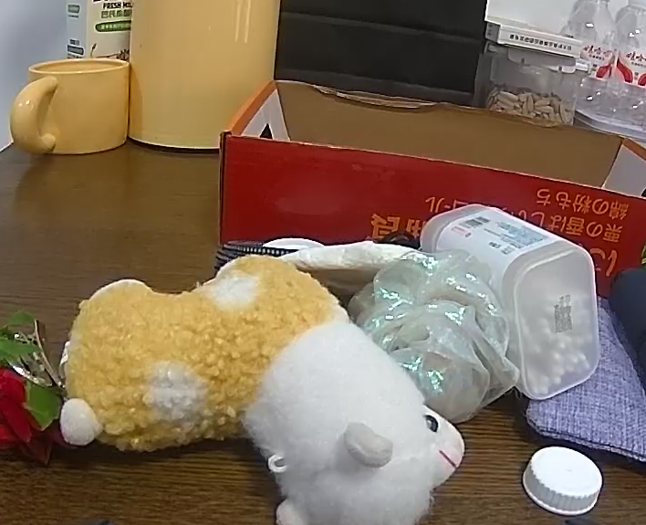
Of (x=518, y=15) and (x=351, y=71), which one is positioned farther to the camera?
(x=518, y=15)

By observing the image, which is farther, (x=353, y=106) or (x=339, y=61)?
(x=339, y=61)

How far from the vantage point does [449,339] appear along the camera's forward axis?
0.241 m

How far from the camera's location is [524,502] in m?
0.228

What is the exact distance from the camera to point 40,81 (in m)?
0.534

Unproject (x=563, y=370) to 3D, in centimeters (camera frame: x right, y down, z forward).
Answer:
(9.9, 4.3, 26.6)

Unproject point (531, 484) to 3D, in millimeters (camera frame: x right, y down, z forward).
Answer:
(76, 79, 230)

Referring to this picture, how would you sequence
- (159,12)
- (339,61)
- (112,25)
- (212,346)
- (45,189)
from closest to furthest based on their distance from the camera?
(212,346) < (45,189) < (159,12) < (112,25) < (339,61)

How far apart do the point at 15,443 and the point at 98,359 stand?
0.146ft

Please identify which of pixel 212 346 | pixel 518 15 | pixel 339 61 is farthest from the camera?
pixel 518 15

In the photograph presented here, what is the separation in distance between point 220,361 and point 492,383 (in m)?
0.104

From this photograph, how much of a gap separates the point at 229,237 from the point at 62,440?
0.643 feet

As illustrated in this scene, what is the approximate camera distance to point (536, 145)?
59.2cm

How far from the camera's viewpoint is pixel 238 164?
1.262 ft

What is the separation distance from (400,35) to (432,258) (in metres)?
0.526

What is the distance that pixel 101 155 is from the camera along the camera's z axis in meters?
0.584

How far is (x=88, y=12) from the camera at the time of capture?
0.632 meters

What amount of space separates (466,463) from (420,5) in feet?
1.915

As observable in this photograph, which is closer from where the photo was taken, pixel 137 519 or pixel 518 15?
pixel 137 519

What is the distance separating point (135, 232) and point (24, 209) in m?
0.098

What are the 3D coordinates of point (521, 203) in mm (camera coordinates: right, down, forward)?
(114, -36, 382)

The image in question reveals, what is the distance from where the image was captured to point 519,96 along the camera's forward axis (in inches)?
28.74

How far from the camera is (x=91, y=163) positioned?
0.560m
